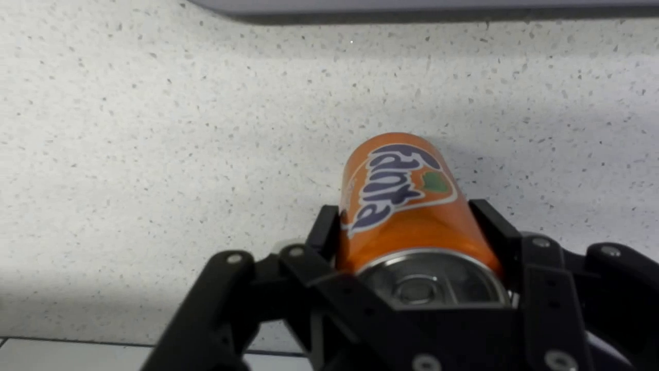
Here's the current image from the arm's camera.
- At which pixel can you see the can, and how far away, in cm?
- (406,205), 13.7 cm
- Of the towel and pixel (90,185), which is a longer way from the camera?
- I can't spot any towel.
